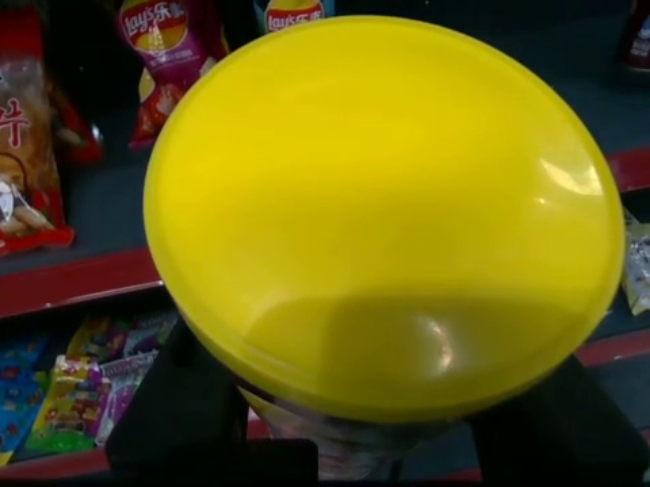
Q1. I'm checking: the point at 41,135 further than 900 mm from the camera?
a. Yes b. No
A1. b

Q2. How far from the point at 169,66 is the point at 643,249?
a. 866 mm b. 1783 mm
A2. a

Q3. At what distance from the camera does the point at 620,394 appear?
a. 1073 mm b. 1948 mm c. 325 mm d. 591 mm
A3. a

